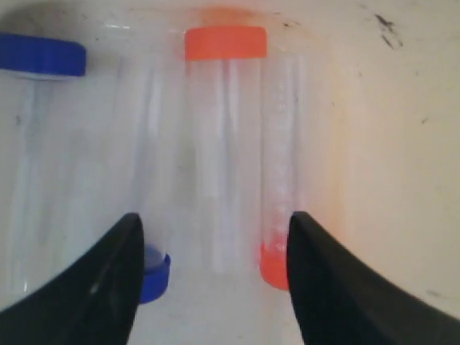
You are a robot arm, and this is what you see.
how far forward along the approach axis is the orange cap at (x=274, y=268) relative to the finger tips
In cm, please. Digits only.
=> 5.1
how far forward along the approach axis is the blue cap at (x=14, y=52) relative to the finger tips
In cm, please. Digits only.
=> 4.2
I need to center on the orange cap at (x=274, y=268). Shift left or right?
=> right
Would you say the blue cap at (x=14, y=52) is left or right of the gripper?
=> left
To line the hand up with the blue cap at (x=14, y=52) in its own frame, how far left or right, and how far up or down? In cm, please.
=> left: 7.1, up: 5.0
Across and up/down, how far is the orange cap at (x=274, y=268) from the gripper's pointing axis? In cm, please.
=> right: 2.7, down: 5.1
